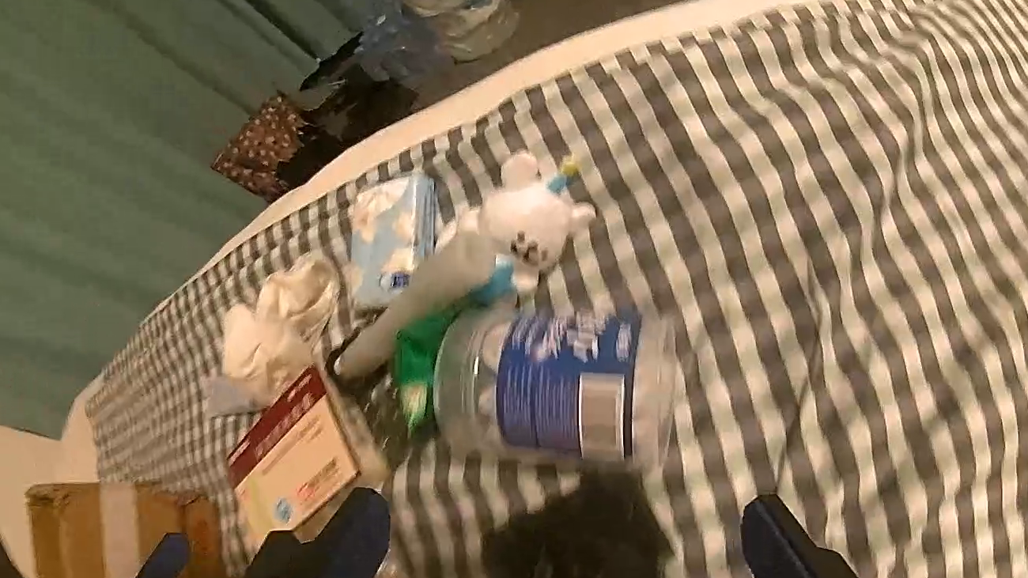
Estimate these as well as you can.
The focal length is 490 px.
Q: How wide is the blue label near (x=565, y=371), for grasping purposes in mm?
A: 48
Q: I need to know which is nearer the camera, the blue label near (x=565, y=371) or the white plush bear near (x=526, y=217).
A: blue label
